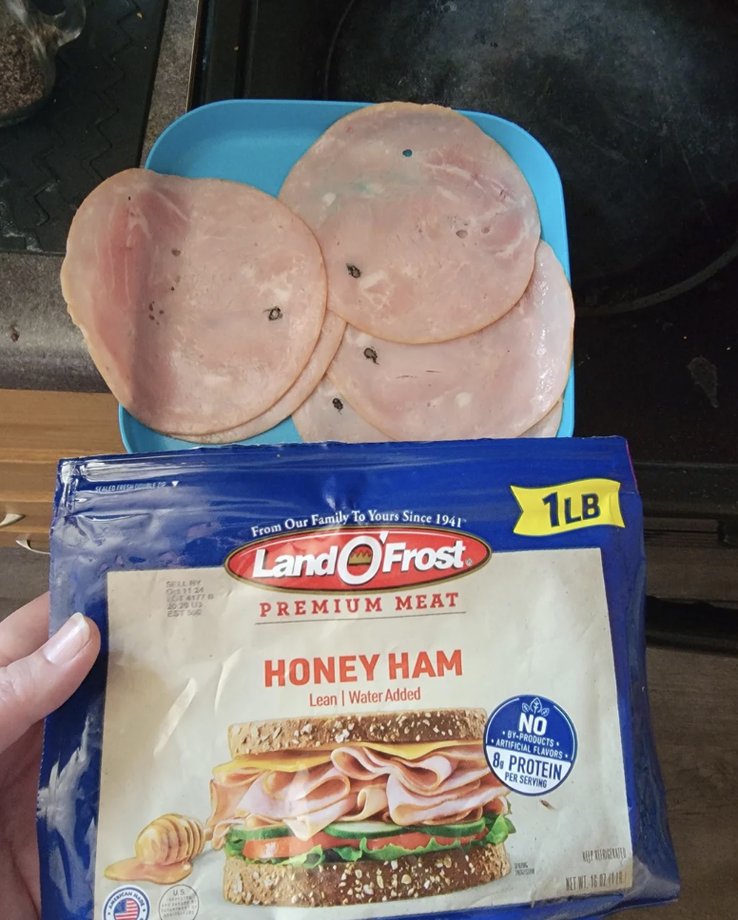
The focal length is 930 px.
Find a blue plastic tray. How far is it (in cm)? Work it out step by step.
Pixel: (267, 167)
Opposite edges: (149, 167), (560, 186)
Apparent size = √((560 − 149)² + (186 − 167)²) = 411 px
Actual size ≈ 17.6 cm
Distance = focal length × actual size / apparent size = 930 × 17.6 / 411 = 39.8 cm
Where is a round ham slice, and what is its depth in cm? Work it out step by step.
Pixel: (193, 297)
Opposite edges: (94, 190), (282, 393)
Apparent size = √((282 − 94)² + (393 − 190)²) = 277 px
Actual size ≈ 11.3 cm
Distance = focal length × actual size / apparent size = 930 × 11.3 / 277 = 37.9 cm
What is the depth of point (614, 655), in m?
0.313
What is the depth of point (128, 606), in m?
0.300
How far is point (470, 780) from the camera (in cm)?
30.2
